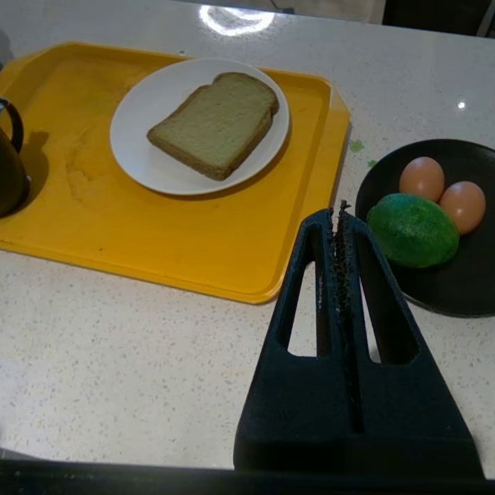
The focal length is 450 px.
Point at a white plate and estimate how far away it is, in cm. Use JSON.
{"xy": [155, 97], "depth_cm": 52.7}
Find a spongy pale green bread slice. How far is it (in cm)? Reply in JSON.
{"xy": [210, 133], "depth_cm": 48.7}
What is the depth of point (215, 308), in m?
0.420
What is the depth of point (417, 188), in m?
0.430
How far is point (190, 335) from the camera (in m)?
0.409
